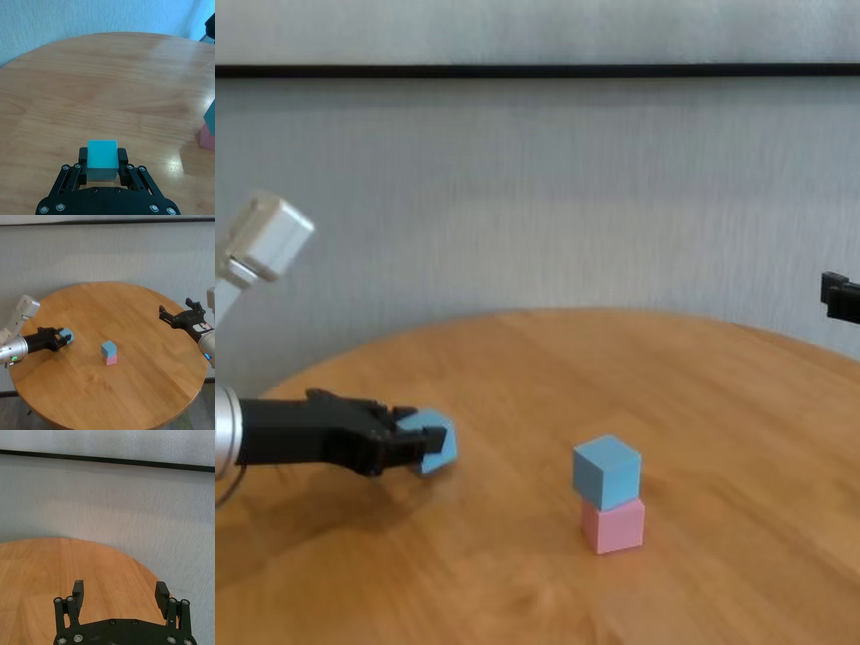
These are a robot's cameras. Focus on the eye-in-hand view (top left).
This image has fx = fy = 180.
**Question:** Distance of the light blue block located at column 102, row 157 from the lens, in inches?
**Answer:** Somewhere near 6.6 inches.

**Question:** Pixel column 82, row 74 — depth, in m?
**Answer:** It's about 0.331 meters away.

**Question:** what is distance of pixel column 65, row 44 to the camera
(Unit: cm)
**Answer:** Around 41.5 centimeters.

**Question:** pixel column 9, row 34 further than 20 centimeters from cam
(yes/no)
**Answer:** yes

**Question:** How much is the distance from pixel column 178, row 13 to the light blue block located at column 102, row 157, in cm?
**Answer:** That's roughly 121.8 centimeters.

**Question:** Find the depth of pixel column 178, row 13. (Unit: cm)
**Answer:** Roughly 111.7 centimeters.

